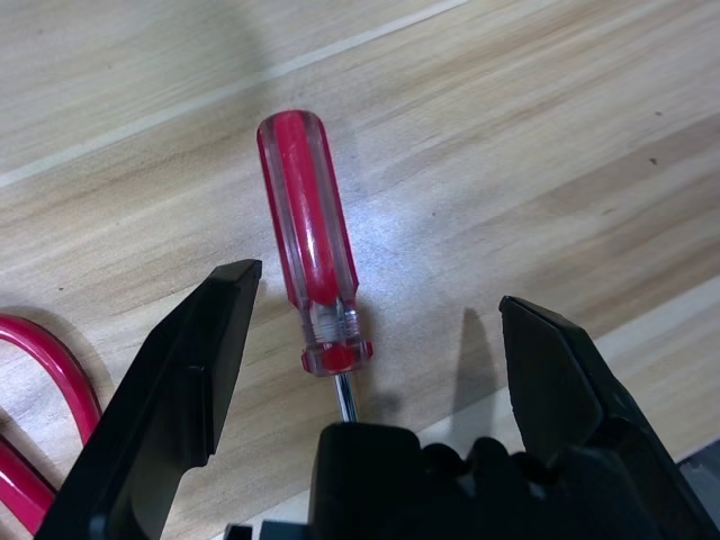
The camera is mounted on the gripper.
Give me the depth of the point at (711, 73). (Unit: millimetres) 171
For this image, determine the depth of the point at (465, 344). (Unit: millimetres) 157
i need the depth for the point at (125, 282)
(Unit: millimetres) 156
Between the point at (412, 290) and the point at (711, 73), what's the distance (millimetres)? 146
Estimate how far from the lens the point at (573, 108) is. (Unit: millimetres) 167
